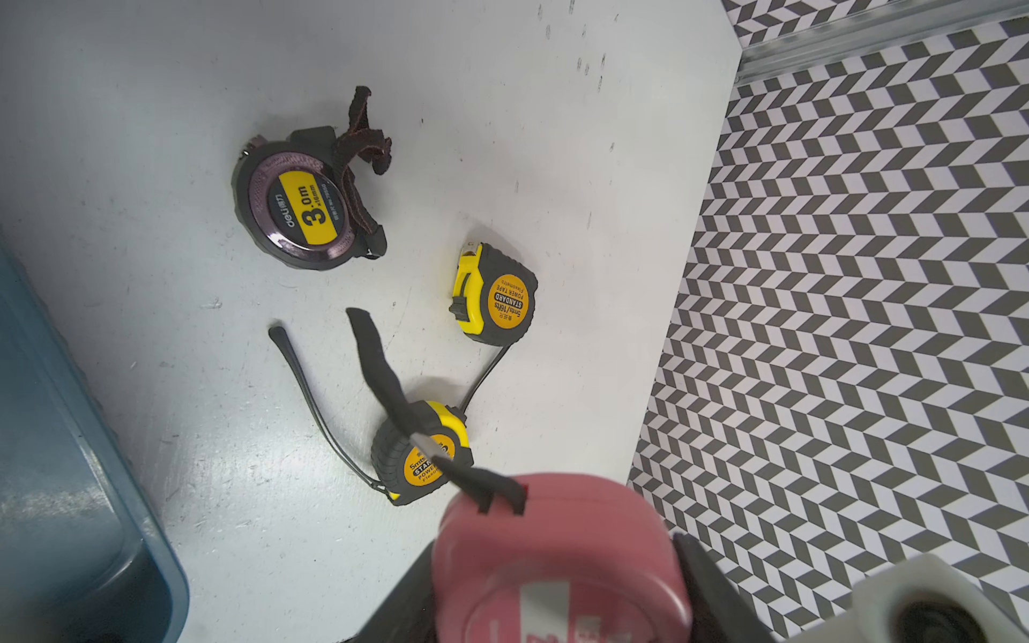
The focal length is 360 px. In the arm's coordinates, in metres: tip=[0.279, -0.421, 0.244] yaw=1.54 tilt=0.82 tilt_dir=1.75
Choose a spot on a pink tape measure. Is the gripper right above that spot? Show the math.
Pink tape measure: pixel (557, 556)
Going straight down, the gripper lands at: (300, 343)
Error right in the image: about -0.014 m, ignoring height (the point only appears right of the landing spot because of the viewpoint)
Error up in the image: about 0.020 m, ignoring height (the point only appears below the landing spot because of the viewpoint)
Image right, in the arm's axes = (cos(yaw), sin(yaw)) = (cos(1.54), sin(1.54)) = (0.031, 1.000)
Image up, in the arm's axes = (-sin(yaw), cos(yaw)) = (-1.000, 0.031)
Move = error right * image right + error up * image up = -0.014 * (0.031, 1.000) + 0.020 * (-1.000, 0.031) = (-0.020, -0.013) m
New position = tip + move = (0.279, -0.421) + (-0.020, -0.013) = (0.259, -0.434) m
Distance to move = sqrt((-0.020)^2 + (-0.013)^2) = 0.024 m
Lined up (within 0.02 m)? 0.024 >= 0.02, so no
